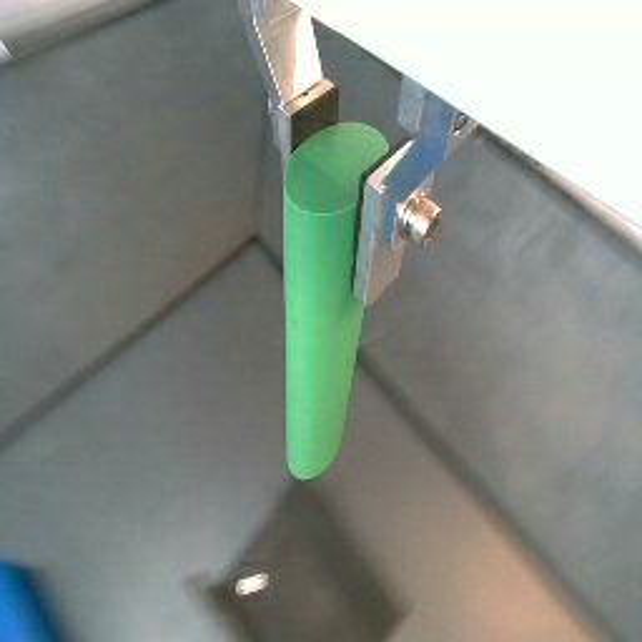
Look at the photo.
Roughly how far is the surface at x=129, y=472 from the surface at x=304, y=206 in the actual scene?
32.3 centimeters

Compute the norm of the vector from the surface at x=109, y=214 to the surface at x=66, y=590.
25.8 centimeters

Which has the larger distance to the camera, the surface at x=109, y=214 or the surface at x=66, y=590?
The surface at x=109, y=214

